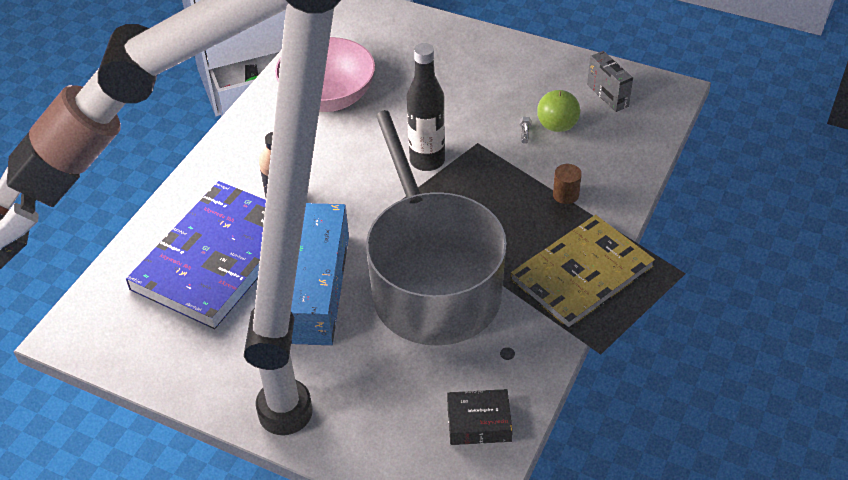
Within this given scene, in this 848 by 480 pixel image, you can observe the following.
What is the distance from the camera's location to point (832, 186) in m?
2.747

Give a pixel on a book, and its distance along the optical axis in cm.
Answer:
[206,257], 167.6 cm

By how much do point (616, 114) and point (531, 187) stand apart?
0.775 ft

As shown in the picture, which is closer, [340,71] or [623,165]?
[623,165]

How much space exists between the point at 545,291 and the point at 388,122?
1.169 ft

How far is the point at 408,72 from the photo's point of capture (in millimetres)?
2002

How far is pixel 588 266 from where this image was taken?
1660 millimetres

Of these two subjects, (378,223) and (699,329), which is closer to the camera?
(378,223)

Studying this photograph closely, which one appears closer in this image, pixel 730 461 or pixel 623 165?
pixel 623 165

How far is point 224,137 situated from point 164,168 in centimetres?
100.7

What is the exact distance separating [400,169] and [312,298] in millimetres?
247

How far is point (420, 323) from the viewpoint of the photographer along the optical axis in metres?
1.553

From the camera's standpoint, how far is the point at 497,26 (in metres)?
2.087

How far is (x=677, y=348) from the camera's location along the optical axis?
2427mm

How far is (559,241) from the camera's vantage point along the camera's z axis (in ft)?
5.561

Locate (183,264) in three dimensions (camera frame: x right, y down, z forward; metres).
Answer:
(-0.364, 0.037, 1.668)

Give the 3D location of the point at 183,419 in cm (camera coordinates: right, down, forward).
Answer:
(-33.1, 24.7, 151.5)

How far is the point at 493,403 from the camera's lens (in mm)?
1485
